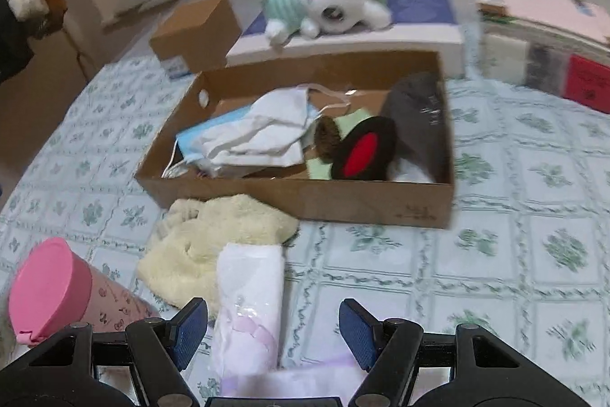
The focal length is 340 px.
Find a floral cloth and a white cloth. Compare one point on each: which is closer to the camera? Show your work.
Floral cloth: pixel (536, 255), depth ≈ 23.7 cm
White cloth: pixel (250, 273), depth ≈ 27.1 cm
Compare the depths: 23.7 < 27.1
Closer: floral cloth
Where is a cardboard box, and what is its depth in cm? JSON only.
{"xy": [192, 41], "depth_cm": 52.9}
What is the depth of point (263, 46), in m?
0.46
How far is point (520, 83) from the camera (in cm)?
34.8
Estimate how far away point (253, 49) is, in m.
0.46
